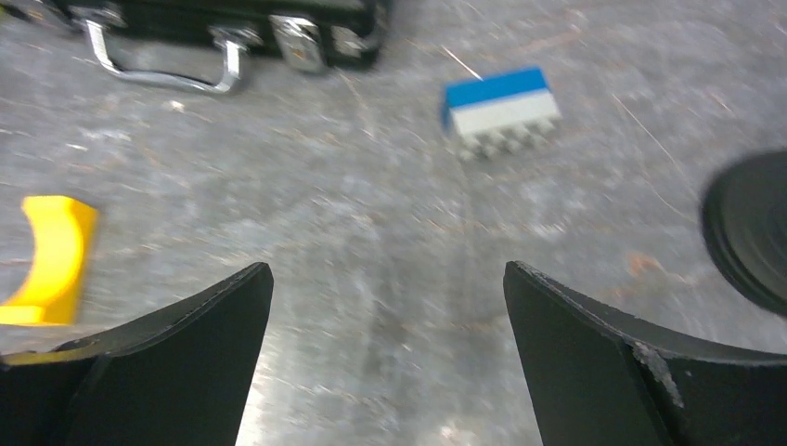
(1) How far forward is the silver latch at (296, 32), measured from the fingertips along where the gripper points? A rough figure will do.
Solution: roughly 17 centimetres
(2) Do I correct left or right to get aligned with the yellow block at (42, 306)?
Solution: left
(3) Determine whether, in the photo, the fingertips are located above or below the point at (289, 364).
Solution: above
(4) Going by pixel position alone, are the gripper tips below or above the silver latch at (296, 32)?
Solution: below
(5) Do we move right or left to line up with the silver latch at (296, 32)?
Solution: left
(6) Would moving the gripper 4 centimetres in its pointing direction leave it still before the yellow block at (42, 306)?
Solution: no
